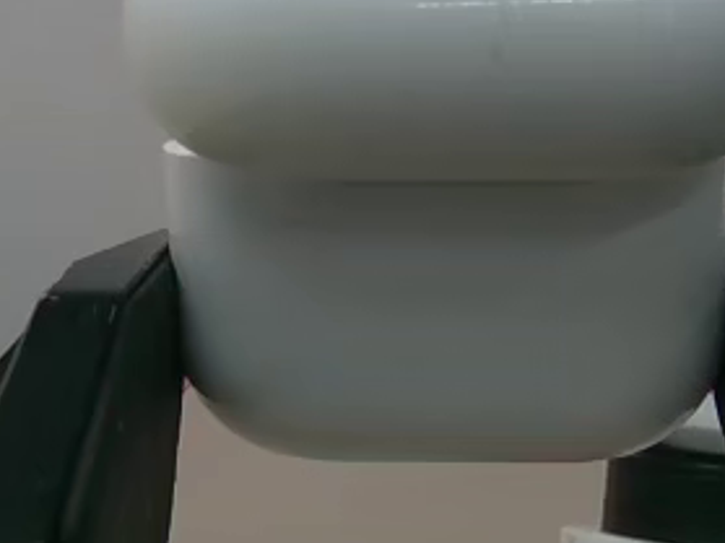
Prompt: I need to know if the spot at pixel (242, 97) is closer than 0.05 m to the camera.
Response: Nope

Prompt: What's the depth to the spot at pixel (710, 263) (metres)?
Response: 0.088 m

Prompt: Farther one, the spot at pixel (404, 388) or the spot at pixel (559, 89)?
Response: The spot at pixel (404, 388)

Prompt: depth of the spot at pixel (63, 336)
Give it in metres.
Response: 0.076 m

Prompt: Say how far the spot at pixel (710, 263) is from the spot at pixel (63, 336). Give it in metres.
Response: 0.053 m

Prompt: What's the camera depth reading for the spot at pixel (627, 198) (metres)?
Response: 0.083 m

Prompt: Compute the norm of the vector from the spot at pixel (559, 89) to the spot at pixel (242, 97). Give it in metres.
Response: 0.022 m

